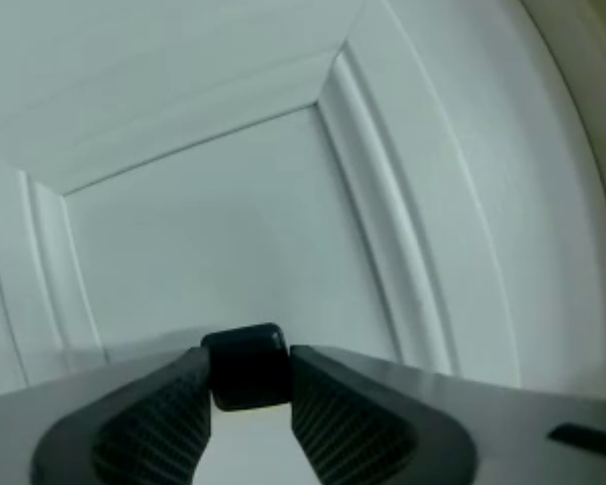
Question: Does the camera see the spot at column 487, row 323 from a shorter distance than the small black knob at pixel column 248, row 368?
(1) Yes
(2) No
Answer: 2

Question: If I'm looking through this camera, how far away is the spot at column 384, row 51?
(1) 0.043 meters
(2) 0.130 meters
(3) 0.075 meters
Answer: 2

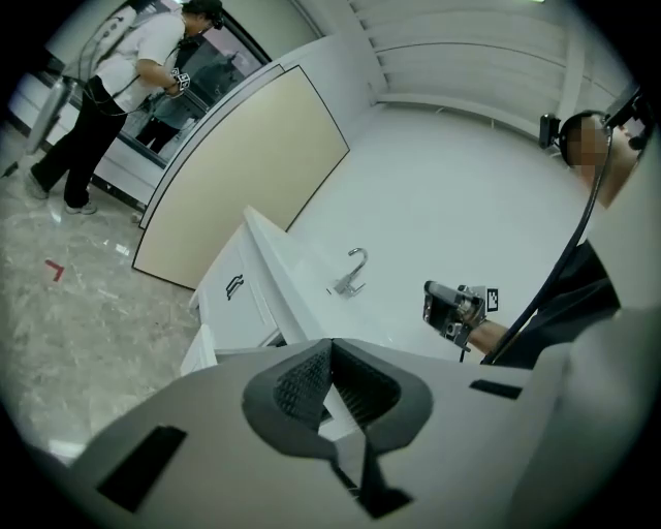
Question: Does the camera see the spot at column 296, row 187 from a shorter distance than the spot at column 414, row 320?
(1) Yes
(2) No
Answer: 2

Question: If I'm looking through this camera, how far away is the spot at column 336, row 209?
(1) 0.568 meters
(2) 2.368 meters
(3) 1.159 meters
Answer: 3

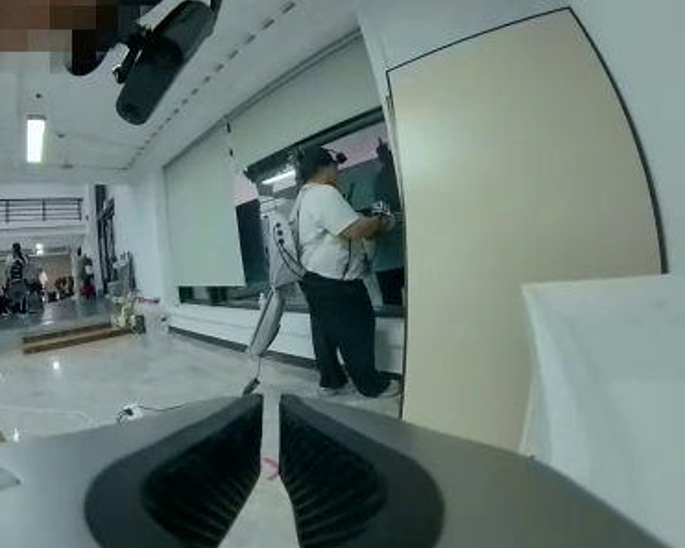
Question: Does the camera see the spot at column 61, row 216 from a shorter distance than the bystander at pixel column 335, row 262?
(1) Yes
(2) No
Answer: 2

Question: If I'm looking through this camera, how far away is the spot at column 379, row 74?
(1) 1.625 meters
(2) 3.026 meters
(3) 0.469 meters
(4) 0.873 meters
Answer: 1

